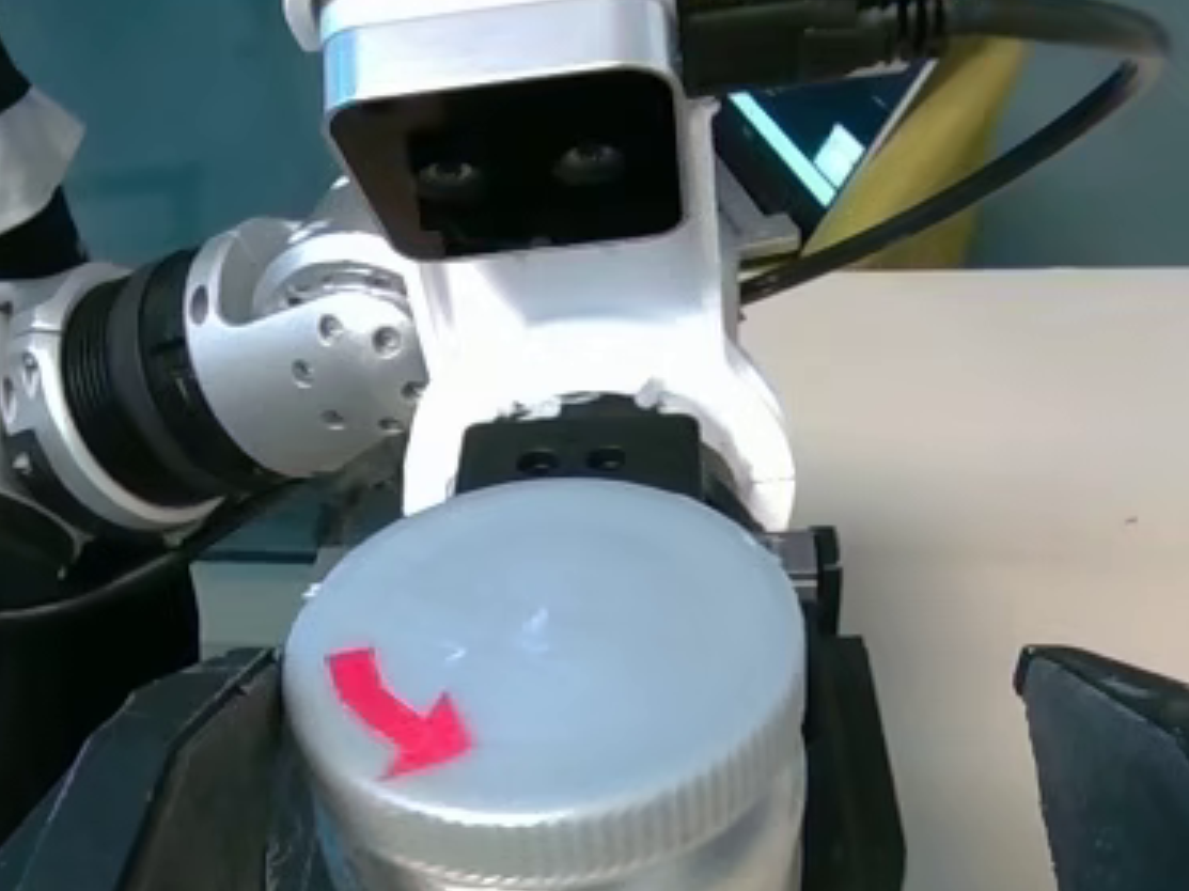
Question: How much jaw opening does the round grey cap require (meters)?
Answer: 0.052

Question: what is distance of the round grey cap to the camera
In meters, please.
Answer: 0.124

